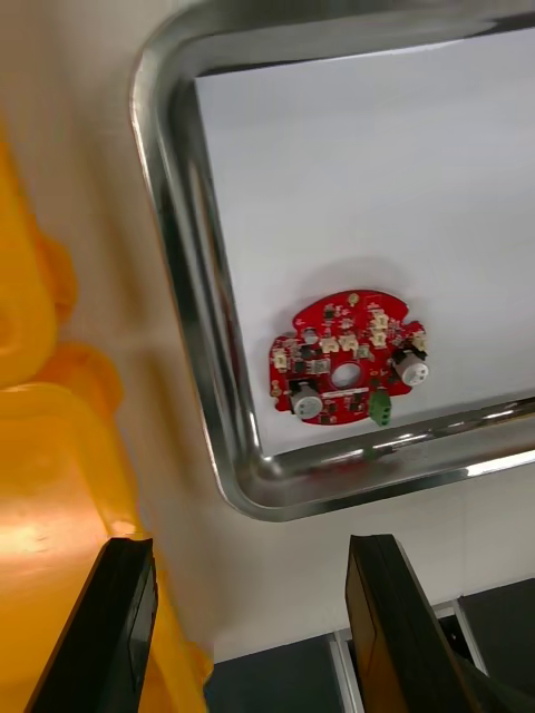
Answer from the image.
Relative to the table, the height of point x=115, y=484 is 6.9 centimeters.
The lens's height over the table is 23.2 centimeters.
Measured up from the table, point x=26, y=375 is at 6.8 centimeters.
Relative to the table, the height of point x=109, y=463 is 6.9 centimeters.
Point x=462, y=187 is 0.0 centimeters above the table.
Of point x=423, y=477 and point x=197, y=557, point x=197, y=557 is lower.
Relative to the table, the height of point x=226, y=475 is 3.1 centimeters.
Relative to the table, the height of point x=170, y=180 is 2.9 centimeters.
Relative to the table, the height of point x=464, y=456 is 2.8 centimeters.
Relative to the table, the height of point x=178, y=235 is 2.8 centimeters.
